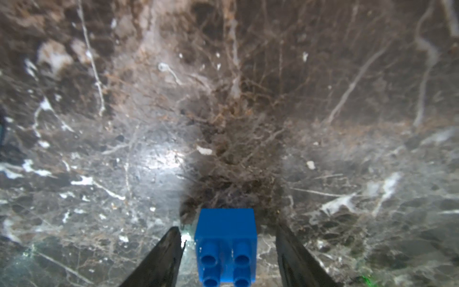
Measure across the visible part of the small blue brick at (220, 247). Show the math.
Physical span: about 3.2 cm
Edge pixels: (196, 247), (256, 247)
Apparent span = 256 - 196 = 60 px
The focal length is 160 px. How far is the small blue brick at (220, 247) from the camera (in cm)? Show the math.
Depth = focal length * physical span / apparent span = 160 * 3.2 / 60 = 8.5 cm
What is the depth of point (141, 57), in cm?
7.1
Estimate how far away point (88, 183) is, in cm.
9.4
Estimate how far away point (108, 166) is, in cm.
9.0
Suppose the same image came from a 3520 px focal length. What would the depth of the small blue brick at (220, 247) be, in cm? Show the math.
Depth = focal length * physical span / apparent span = 3520 * 3.2 / 60 = 187.7 cm
